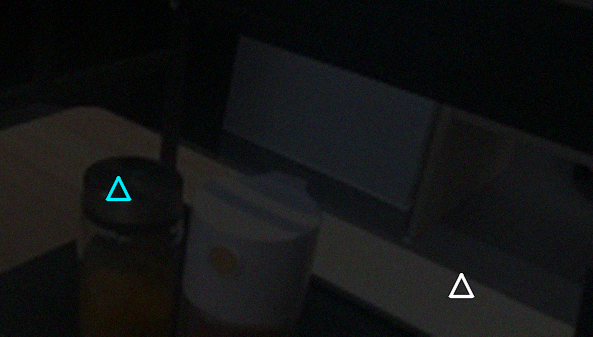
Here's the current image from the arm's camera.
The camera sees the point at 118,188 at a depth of 14.6 in.
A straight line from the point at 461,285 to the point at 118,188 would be 11.8 in long.
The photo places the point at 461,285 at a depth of 22.2 in.
